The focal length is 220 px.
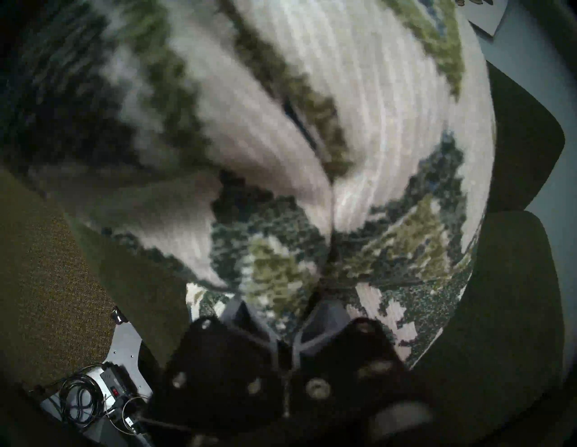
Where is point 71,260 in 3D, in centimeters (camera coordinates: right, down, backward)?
(-88.6, 16.0, -76.1)

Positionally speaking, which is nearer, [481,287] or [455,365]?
[455,365]

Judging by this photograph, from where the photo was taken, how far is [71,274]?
0.734 m

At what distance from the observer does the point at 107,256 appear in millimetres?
345

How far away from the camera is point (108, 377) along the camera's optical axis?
1.618 feet

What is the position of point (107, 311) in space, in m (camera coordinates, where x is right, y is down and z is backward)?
(-0.661, 0.334, -0.711)

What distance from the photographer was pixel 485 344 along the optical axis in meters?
0.197

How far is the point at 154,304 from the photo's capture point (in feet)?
1.055

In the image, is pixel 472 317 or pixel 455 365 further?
pixel 472 317

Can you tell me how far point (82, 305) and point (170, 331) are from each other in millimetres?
732

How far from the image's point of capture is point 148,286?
33.0 centimetres

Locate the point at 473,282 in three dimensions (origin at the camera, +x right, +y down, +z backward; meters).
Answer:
(0.263, 0.084, -0.265)

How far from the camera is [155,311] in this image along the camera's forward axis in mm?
319

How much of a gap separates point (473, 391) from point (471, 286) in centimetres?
14.2

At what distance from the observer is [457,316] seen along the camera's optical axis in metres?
0.241

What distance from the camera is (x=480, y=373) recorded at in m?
0.175

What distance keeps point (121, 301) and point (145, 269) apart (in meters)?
0.077

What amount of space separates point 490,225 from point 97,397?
1049 millimetres

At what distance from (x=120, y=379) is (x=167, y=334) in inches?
18.05

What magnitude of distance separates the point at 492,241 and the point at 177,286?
1.686ft
